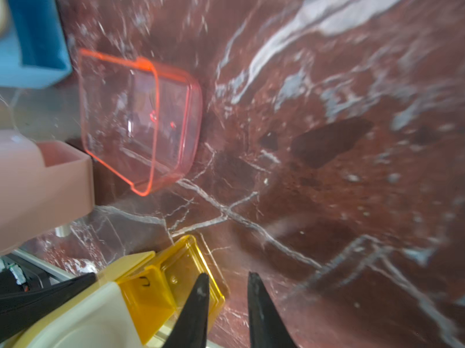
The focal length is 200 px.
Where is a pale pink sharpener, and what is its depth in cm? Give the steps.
Position in the image: (13, 193)
Opposite edges: (23, 136), (23, 242)
Apparent span = 242 - 136 = 106 px
True span: about 6.9 cm
Distance = focal length * true span / apparent span = 200 * 6.9 / 106 = 13.0 cm
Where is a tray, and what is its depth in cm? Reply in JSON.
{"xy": [170, 280], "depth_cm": 13.0}
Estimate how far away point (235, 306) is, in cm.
12.6
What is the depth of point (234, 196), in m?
0.107
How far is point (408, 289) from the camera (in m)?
0.078
